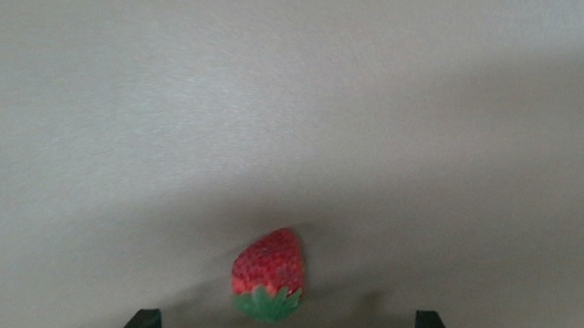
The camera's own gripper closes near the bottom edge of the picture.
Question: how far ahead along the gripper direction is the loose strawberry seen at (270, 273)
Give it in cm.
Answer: Around 0.6 centimeters to go.

